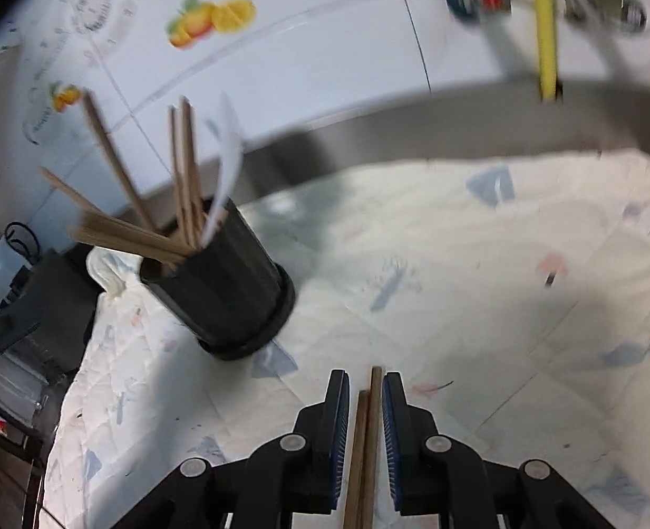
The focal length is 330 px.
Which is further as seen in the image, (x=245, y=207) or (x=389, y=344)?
(x=245, y=207)

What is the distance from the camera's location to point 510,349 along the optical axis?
190 millimetres

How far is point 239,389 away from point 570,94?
423 millimetres

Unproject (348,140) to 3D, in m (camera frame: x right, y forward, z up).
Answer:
(0.021, 0.307, 0.125)

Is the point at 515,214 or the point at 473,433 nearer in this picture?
the point at 473,433

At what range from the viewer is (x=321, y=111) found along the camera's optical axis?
316 millimetres

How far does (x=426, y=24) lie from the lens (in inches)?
9.07

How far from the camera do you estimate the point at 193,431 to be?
24.5cm

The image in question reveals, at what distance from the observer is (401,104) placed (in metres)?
0.273

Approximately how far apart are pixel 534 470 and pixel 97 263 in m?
0.584

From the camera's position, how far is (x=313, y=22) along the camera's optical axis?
0.805 ft

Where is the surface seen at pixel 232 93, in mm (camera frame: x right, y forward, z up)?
(-104, 308, 186)

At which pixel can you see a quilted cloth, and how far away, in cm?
[466, 272], 24.7 cm

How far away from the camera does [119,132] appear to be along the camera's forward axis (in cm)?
34.4

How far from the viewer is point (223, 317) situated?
0.254m

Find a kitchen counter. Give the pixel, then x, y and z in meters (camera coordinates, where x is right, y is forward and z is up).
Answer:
[466,140], at (0.137, 0.285, 0.128)

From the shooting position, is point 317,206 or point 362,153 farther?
point 317,206

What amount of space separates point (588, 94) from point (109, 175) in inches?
23.99

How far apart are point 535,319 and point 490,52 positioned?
9.95 inches
